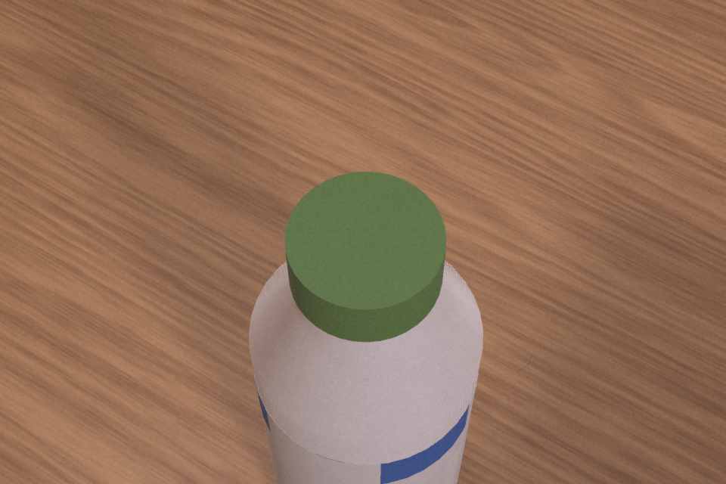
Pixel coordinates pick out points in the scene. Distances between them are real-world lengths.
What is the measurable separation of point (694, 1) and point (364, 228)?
24.5cm

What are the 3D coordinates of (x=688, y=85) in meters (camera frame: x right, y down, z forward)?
(0.111, -0.054, 0.390)

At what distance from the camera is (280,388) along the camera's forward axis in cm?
23.3

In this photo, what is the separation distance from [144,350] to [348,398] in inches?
5.08

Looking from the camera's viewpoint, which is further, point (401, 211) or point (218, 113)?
point (218, 113)

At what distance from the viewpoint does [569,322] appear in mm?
343

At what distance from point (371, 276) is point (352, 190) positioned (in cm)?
1.9

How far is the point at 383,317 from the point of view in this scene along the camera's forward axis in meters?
0.207

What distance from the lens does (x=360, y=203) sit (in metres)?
0.215

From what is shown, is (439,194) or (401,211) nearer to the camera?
(401,211)

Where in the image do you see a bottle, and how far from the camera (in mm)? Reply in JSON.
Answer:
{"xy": [366, 340], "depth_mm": 214}

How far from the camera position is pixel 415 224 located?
8.38 inches

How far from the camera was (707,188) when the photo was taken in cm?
36.8

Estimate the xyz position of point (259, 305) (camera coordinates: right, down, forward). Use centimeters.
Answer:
(-2.2, 1.4, 24.2)

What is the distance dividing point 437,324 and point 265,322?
3.7 centimetres

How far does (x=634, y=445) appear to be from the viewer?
0.322 metres

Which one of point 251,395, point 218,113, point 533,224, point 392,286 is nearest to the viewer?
point 392,286

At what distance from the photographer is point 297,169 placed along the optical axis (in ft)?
1.221
